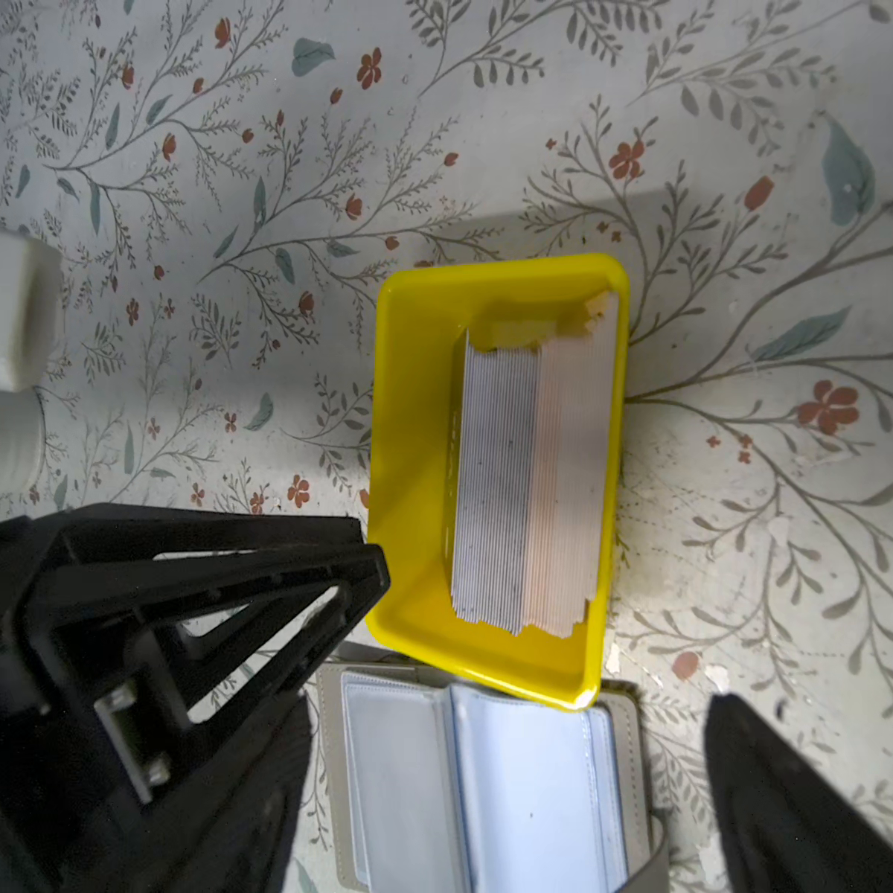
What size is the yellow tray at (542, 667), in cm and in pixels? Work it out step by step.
Physical size ≈ 13.2 cm
Edges: (486, 683), (504, 262)
Apparent size = √((504 - 486)² + (683 - 262)²) = 421 px
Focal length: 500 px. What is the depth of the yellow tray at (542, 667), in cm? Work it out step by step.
Distance from the camera = focal length × physical size / apparent size = 500 × 13.2 / 421 = 15.7 cm
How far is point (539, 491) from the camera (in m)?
0.154
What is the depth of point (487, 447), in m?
0.162
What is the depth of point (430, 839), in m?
0.218
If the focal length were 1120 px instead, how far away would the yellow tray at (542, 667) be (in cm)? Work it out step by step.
Distance from the camera = focal length × physical size / apparent size = 1120 × 13.2 / 421 = 35.1 cm
